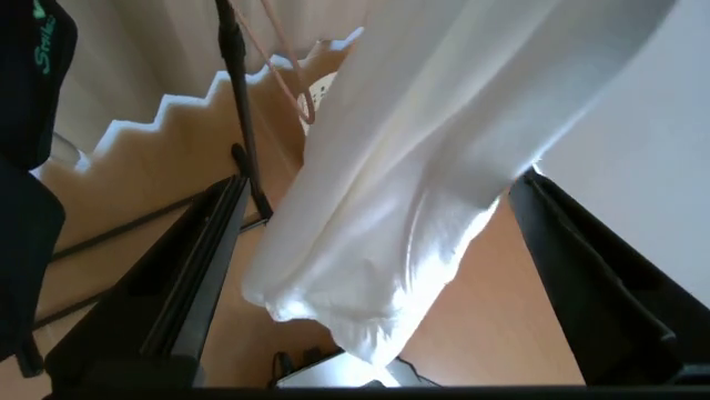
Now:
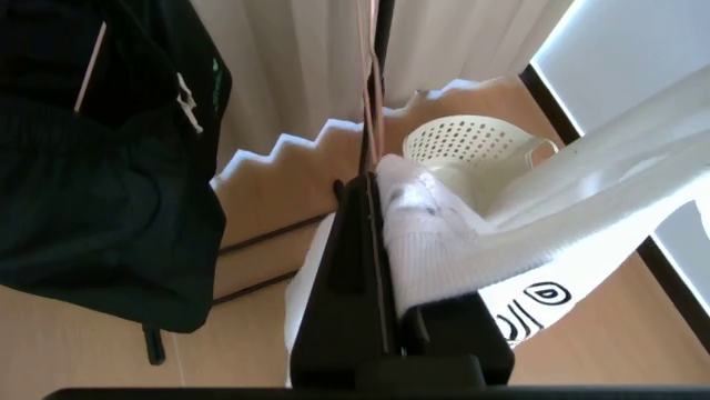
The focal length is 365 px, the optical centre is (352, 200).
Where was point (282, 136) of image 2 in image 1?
[165, 97]
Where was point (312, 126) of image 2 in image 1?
[199, 84]
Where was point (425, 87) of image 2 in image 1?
[326, 36]
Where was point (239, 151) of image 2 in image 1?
[114, 122]
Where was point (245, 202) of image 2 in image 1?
[129, 178]
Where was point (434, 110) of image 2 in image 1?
[336, 62]
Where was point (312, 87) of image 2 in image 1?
[189, 38]
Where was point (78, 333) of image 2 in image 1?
out of view
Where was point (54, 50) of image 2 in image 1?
out of view
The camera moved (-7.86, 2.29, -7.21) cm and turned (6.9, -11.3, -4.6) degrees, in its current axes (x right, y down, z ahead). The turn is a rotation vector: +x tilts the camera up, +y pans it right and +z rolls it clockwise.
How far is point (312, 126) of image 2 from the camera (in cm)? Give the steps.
Match in image 1: (199, 84)
Lens distortion: small
Corrected for the turn = (199, 84) rotated by (-6.9, 11.3, 4.6) degrees = (288, 128)
Shift in x = 288 - 312 = -24 px
Pixels from centre = 288 - 352 = -64 px
Depth = (focal length * move right - pixels from centre * move ahead) / shift = (365 * (-7.86) - (-64) * (-7.21)) / (-24) = (-2868.9 - 461.44) / (-24) = -3330.34 / (-24) = 138.8 cm
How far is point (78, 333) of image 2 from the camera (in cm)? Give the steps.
Match in image 1: out of view, so can't triangulate
Estimated depth ~ 119.0 cm
